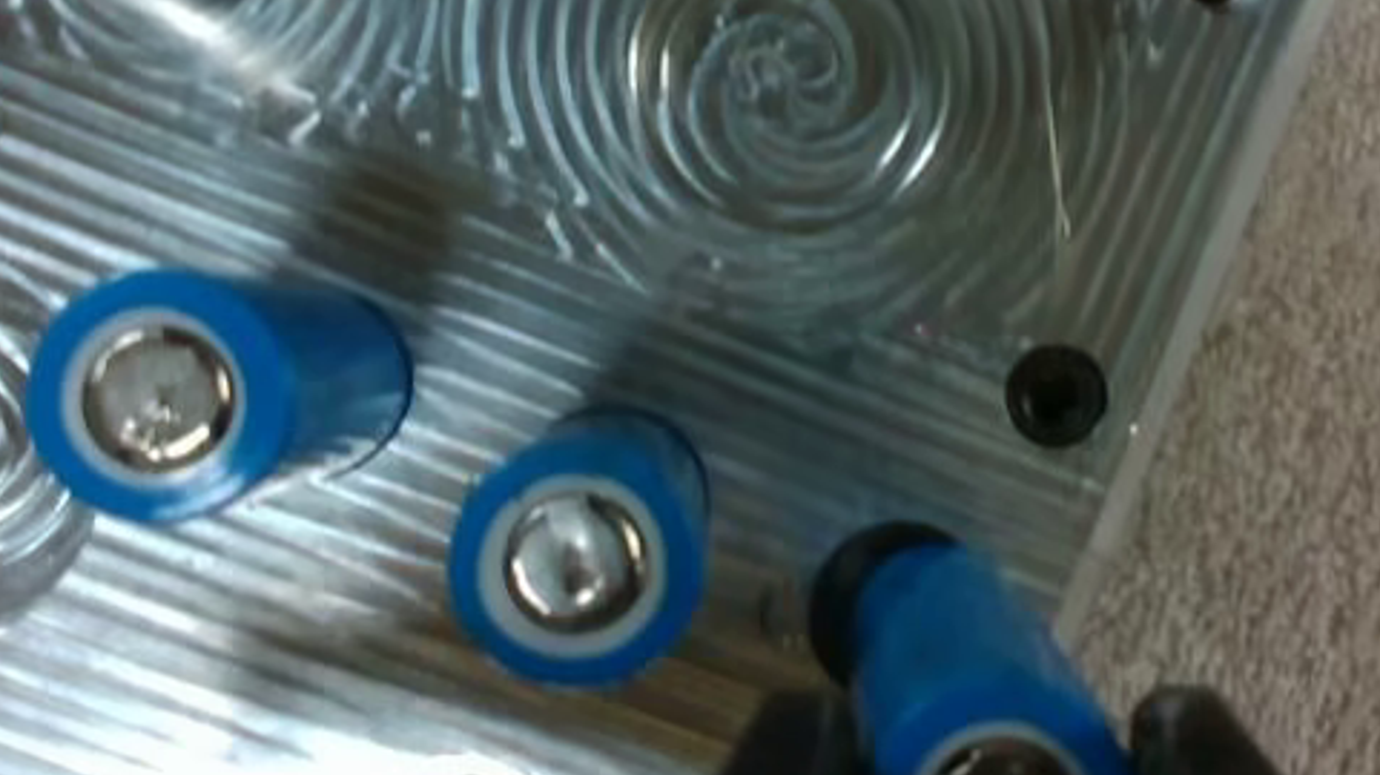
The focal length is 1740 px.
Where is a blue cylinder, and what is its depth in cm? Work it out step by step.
Pixel: (182, 388)
Endpoints: (178, 270), (250, 491)
Apparent span = sqrt((250 - 178)^2 + (491 - 270)^2) = 232 px
True span ≈ 1.6 cm
Distance = focal length * true span / apparent span = 1740 * 1.6 / 232 = 12.0 cm
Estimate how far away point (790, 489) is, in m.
0.17
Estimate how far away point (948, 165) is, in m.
0.17
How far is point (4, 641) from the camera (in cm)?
16.4
